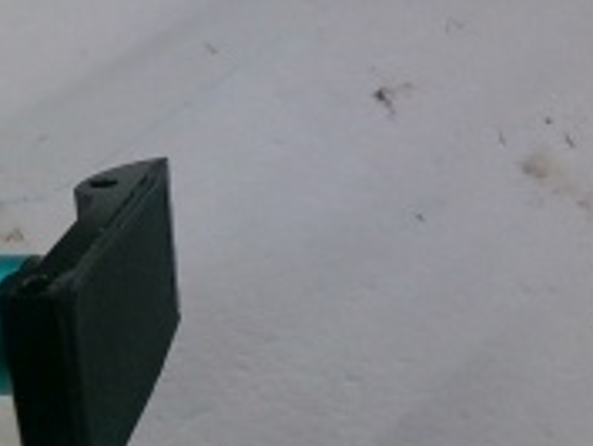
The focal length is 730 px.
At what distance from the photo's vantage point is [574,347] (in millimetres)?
184

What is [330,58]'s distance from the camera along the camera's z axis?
9.11 inches

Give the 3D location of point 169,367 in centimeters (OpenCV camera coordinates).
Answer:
(-3.1, 3.6, 18.3)

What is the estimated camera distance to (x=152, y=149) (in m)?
0.215

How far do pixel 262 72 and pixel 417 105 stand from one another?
4.9 cm

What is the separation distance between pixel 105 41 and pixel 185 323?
10.1 cm

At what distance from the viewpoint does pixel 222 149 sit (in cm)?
21.5

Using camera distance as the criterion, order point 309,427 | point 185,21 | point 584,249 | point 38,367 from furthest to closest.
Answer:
point 185,21
point 584,249
point 309,427
point 38,367

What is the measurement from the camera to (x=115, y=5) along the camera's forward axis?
243mm

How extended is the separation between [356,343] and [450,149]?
0.067 metres

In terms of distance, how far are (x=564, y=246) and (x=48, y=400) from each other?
158 mm

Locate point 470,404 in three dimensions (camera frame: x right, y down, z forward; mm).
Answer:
(43, 44, 178)

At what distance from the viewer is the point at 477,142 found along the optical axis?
216 millimetres

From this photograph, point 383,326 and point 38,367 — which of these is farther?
point 383,326

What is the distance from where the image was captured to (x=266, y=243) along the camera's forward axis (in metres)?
0.199

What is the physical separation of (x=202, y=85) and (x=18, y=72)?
0.058 metres

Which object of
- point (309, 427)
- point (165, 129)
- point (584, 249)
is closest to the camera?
point (309, 427)

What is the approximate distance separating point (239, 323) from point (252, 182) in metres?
0.043

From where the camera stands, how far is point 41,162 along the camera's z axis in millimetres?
212

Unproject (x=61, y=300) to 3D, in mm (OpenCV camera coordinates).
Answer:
(-23, 8, 73)

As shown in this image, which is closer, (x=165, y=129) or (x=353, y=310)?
(x=353, y=310)

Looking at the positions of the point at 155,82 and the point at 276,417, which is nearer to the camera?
the point at 276,417

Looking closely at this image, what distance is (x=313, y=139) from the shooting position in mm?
216
